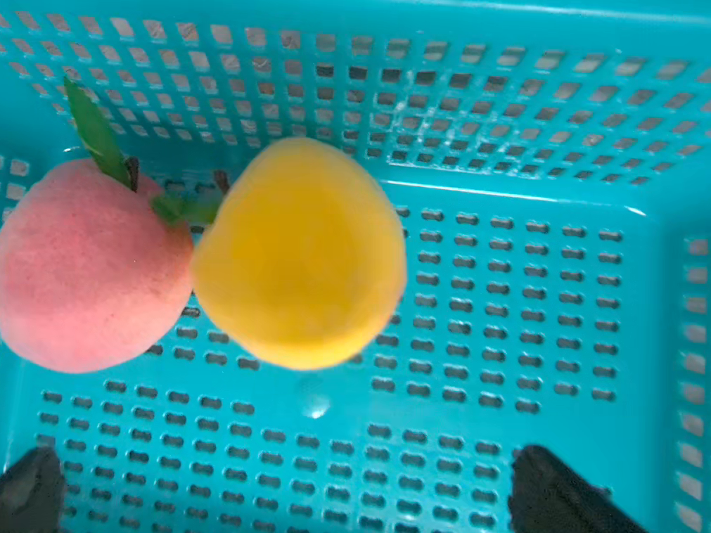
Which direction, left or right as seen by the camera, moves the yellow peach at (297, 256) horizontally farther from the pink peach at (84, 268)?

right

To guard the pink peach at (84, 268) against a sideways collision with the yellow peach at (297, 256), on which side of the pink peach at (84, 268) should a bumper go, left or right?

right

